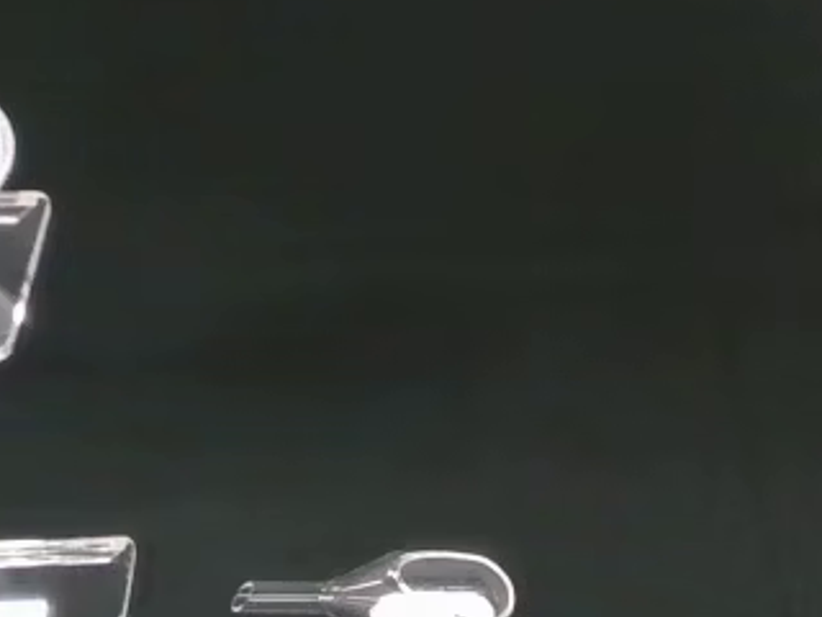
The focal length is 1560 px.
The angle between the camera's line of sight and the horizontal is 41°.
